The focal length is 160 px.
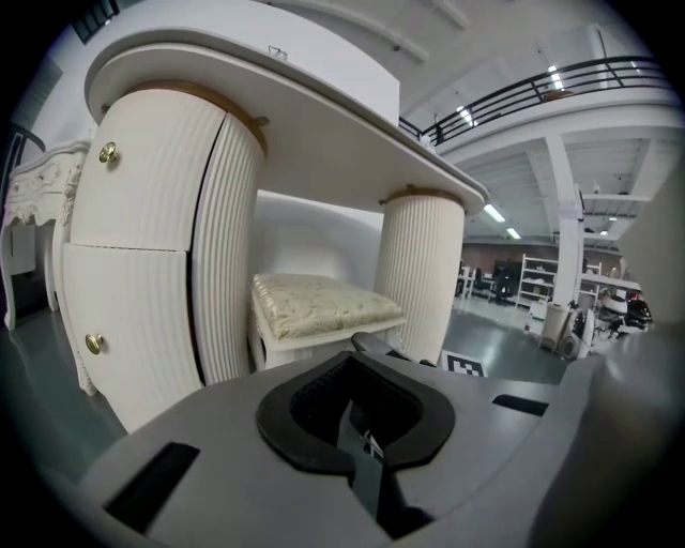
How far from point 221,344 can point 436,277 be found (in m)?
0.532

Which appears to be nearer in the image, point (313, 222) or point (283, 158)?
point (283, 158)

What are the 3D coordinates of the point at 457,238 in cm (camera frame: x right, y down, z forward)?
(34.0, -10.3, 42.9)

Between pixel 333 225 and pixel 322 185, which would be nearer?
pixel 322 185

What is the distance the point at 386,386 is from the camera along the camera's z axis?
67mm

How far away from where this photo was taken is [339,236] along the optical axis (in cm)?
78.4

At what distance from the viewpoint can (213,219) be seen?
0.194 m

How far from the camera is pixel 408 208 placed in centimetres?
43.7

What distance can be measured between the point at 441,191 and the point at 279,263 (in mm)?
665

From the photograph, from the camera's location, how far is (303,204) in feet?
2.245

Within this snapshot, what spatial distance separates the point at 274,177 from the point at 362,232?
0.512m

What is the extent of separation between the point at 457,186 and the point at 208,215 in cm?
53.5

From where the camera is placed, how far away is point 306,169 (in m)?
0.387

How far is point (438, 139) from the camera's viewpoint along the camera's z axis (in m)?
2.644

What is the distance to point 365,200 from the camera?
0.573 meters

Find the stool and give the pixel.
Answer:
[322,305]

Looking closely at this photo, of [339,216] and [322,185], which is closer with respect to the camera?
[322,185]

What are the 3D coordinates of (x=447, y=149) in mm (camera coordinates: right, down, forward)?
(1795, -2152, 2143)
